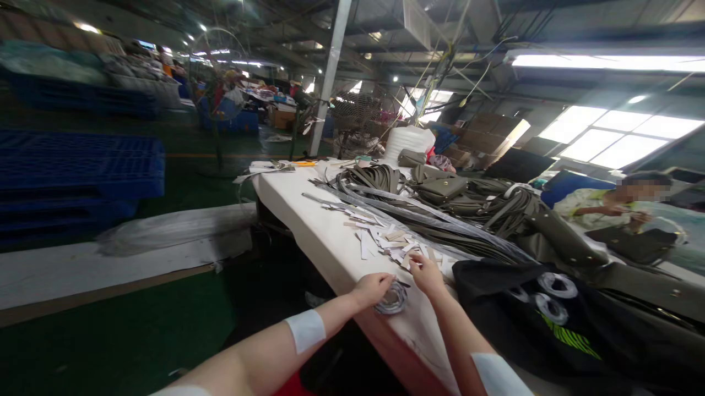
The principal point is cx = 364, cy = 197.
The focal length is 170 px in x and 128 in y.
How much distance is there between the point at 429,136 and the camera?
1327mm

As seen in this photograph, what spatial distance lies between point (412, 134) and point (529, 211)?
3.223 feet

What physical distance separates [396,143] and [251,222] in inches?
54.21

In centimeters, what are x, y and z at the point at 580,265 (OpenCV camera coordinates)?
(85.7, 35.6, 68.5)

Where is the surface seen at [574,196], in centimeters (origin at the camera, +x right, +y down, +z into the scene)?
(173.7, -1.1, 142.6)

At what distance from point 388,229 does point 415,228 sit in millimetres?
134

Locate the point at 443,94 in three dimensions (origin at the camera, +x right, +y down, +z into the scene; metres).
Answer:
(3.002, -5.222, 6.583)

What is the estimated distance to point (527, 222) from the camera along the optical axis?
0.825 m

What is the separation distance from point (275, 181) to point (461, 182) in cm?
101.4

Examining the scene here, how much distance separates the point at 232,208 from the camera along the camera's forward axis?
1315 millimetres

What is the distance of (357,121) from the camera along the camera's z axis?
55.04 inches

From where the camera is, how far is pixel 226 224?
123.0cm

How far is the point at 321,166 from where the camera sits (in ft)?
3.385

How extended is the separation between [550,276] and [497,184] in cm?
72.5

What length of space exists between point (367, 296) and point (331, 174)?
80.0 cm

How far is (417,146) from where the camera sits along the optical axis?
4.591 ft

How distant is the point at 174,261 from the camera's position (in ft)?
3.381

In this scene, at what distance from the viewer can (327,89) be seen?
90.2 cm
